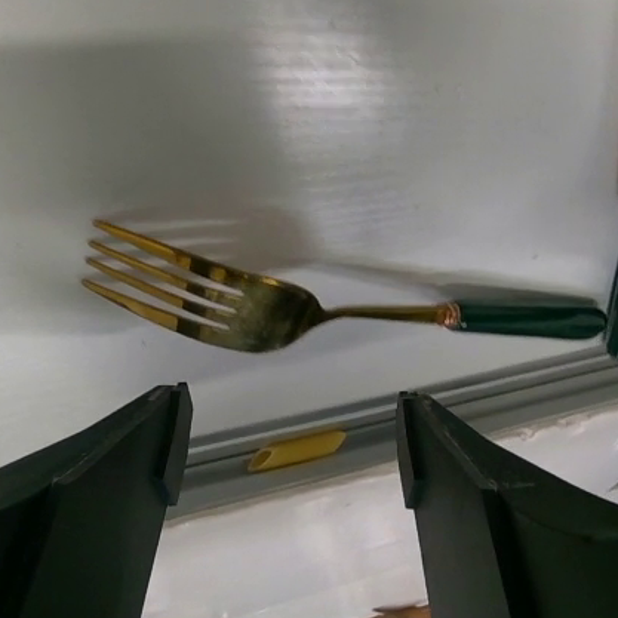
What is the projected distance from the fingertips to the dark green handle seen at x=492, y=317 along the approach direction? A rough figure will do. 0.04 meters
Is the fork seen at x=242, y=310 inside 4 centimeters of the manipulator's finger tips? yes
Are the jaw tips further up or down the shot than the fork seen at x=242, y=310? down
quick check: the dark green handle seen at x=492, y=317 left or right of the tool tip right
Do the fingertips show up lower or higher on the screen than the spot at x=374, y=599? higher
